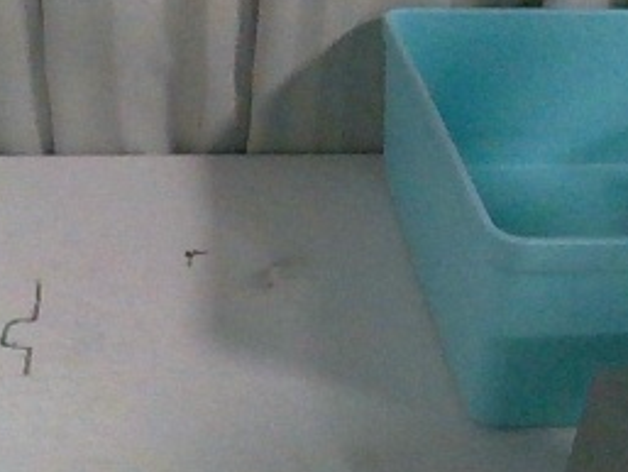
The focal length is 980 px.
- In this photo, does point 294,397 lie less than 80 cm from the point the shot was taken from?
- yes
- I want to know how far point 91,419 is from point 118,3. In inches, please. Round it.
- Estimated: 9 in.
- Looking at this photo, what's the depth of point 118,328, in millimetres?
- The depth is 469 mm.
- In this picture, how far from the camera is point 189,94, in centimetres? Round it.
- Looks like 58 cm.
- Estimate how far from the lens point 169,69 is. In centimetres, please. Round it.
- Approximately 57 cm.
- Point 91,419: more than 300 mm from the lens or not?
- yes
